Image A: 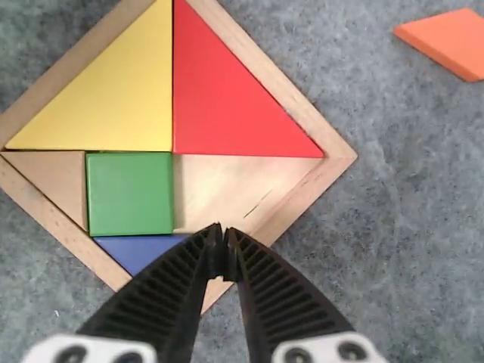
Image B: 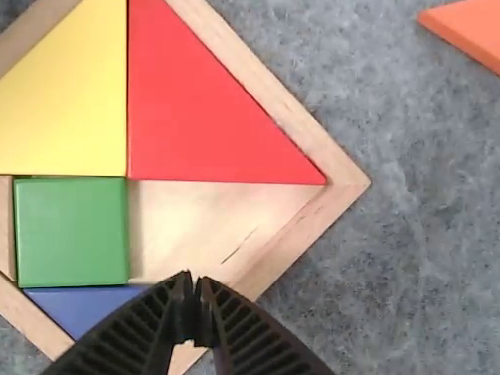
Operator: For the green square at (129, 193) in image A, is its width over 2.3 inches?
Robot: No.
